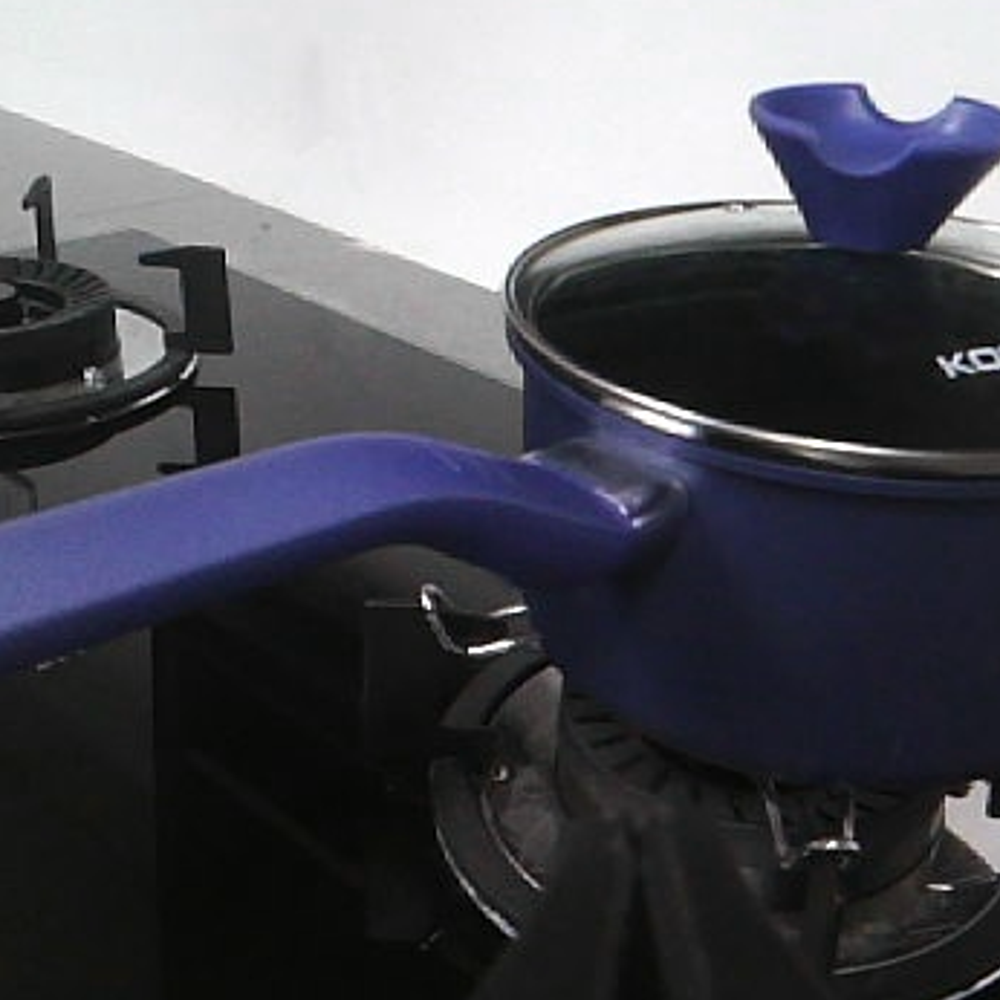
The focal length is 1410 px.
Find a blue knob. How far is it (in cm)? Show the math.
Position in the image: (877, 180)
Edges: (778, 167), (992, 167)
Size in pixels = 992 − 778 = 214 px
Actual size ≈ 4.8 cm
Depth = focal length × actual size ÷ size in pixels = 1410 × 4.8 ÷ 214 = 31.6 cm
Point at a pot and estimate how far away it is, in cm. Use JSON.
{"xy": [825, 518], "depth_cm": 27.7}
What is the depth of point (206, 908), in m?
0.356
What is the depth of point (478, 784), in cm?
39.4
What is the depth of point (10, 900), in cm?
35.4
